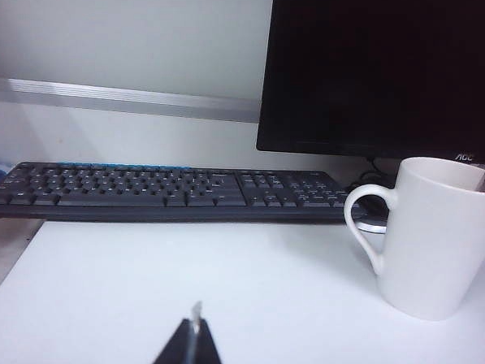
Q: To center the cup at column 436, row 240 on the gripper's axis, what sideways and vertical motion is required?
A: Right 16.6 cm, down 9.8 cm
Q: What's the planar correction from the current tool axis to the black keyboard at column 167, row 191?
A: Left 7.1 cm, down 14.2 cm
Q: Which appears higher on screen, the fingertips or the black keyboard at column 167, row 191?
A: The black keyboard at column 167, row 191
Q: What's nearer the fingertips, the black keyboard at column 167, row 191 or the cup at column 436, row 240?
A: The cup
